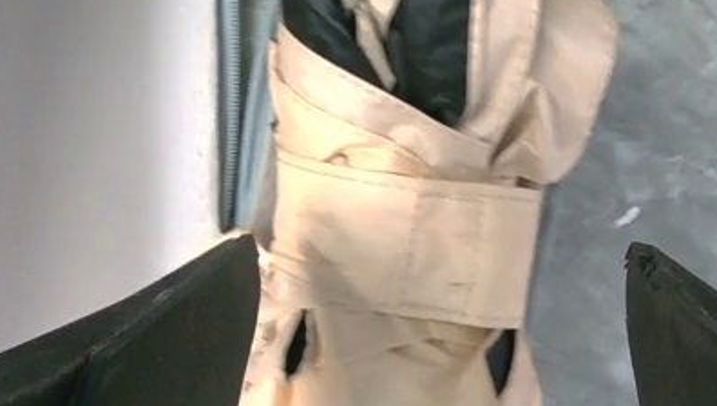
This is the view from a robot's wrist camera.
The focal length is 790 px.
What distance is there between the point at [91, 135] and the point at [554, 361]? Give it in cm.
Roughly 15.0 centimetres
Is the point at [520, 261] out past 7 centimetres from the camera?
Yes
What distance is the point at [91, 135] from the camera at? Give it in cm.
Roughly 21.1 centimetres
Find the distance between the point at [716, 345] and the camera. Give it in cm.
Roughly 8.8 centimetres
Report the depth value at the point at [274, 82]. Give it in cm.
Roughly 17.0 centimetres
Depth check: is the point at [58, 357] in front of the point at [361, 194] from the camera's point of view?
Yes
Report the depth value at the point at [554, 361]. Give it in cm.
Roughly 24.4 centimetres
